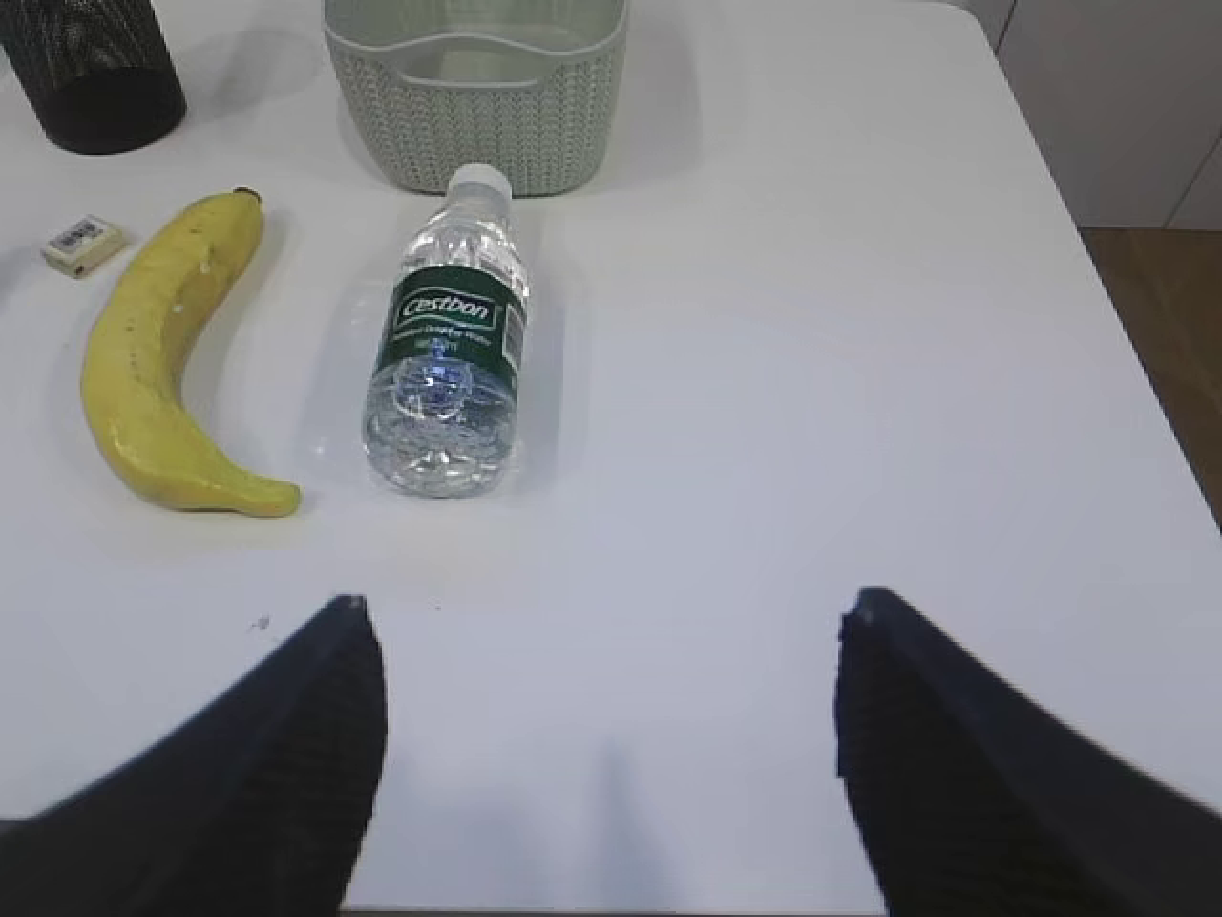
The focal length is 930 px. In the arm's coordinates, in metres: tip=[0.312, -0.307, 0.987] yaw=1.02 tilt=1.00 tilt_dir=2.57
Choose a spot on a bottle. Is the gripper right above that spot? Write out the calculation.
Bottle: pixel (451, 346)
Spot straight below the gripper: (574, 873)
Gap right in the image ≈ -0.051 m
Gap up in the image ≈ 0.184 m
Image right, in the arm's axes = (cos(yaw), sin(yaw)) = (cos(1.02), sin(1.02)) = (0.523, 0.852)
Image up, in the arm's axes = (-sin(yaw), cos(yaw)) = (-0.852, 0.523)
Move = gap right × image right + gap up × image up = -0.051 × (0.523, 0.852) + 0.184 × (-0.852, 0.523) = (-0.183, 0.053) m
Goal = tip + move = (0.312, -0.307) + (-0.183, 0.053) = (0.129, -0.254) m
Length of the move = √((-0.183)² + 0.053²) = 0.191 m
Lined up (within 0.02 m)? 0.191 ≥ 0.02, so no
